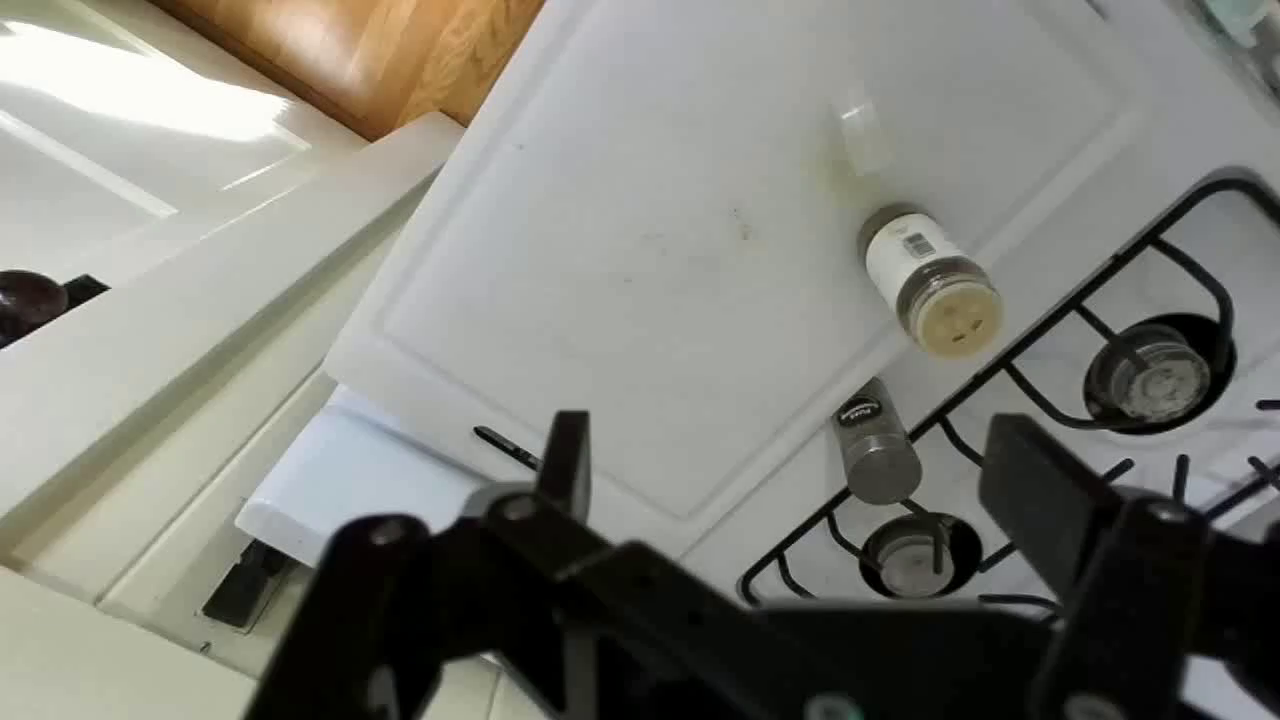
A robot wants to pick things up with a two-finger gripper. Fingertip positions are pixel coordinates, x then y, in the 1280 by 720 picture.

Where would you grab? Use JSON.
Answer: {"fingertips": [[878, 328], [998, 251]]}

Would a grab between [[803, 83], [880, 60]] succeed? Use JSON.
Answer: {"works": false, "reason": "slips"}

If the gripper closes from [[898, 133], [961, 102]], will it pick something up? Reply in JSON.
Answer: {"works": false, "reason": "misses"}

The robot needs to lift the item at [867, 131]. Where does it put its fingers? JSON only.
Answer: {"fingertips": [[817, 143], [891, 119]]}

